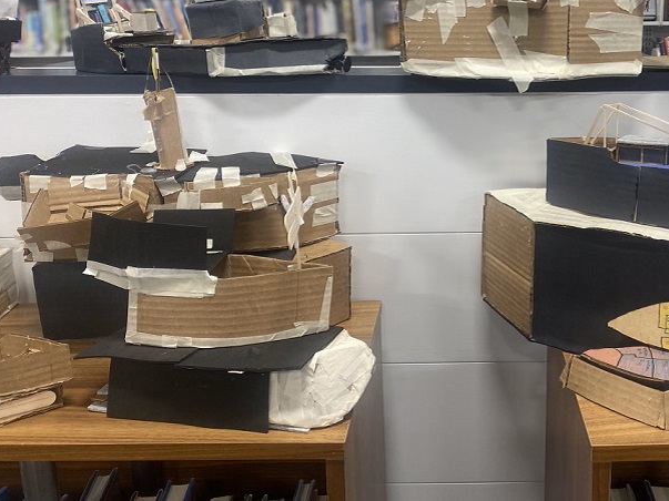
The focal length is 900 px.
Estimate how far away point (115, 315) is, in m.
1.212
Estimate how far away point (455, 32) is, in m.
1.246
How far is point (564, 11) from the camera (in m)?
1.231
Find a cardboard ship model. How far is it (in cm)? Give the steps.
Position in the image: (208, 27)
Edge pixels: (77, 13), (345, 53)
Size in pixels = √((345 - 77)² + (53 - 13)²) = 271 px
Physical size ≈ 39.2 cm
Distance from the camera = focal length × physical size / size in pixels = 900 × 39.2 / 271 = 130.2 cm
